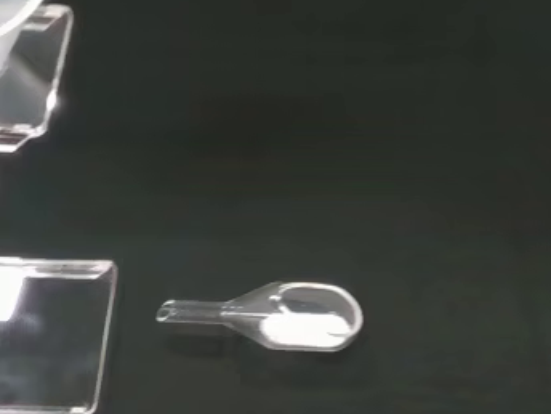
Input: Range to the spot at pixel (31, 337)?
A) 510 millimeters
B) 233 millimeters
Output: A
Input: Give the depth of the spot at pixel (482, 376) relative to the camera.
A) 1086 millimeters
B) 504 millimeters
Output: B
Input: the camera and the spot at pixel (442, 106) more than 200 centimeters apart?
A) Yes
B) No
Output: B
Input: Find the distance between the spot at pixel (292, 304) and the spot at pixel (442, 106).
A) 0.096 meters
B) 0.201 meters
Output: B
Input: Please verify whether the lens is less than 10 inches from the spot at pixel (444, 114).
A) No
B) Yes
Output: A
